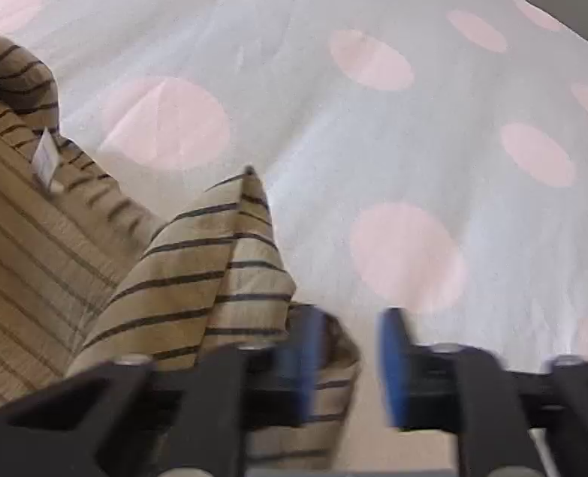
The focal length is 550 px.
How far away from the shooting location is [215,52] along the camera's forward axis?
326mm

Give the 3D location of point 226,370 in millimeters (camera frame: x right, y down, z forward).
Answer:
(-11, 21, 87)

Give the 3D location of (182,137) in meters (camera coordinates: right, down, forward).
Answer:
(-0.056, -0.050, 0.276)

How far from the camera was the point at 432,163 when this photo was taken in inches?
12.98

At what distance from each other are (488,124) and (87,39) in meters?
0.28

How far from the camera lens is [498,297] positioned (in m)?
0.28

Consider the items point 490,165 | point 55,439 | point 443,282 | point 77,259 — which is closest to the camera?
point 55,439

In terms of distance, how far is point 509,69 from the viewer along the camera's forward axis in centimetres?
44.9

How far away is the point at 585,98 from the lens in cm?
47.5

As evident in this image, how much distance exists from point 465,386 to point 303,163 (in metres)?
0.22

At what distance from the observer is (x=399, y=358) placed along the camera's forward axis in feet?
0.32

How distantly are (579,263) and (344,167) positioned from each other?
0.526 feet

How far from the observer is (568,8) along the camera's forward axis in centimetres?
116.1

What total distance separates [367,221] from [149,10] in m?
0.20

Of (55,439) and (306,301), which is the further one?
(306,301)

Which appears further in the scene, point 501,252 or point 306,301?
point 501,252

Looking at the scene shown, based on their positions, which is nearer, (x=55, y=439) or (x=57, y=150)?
(x=55, y=439)

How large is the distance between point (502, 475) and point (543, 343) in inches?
9.32

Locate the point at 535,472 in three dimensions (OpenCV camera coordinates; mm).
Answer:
(27, 28, 57)

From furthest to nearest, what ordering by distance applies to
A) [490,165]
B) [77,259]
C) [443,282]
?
[490,165], [443,282], [77,259]

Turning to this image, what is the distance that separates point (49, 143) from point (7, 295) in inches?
2.68

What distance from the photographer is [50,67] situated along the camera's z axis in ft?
0.90

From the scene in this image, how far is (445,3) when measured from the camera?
1.629 feet
